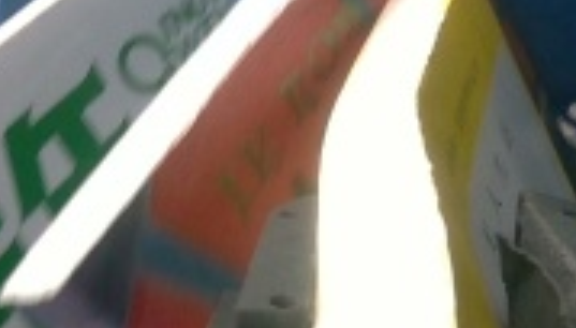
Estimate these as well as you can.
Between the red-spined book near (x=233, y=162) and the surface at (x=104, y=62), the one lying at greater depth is the surface at (x=104, y=62).
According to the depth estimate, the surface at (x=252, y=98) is 12.0 centimetres from the camera.
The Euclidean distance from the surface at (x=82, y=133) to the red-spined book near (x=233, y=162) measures 9.5 centimetres.
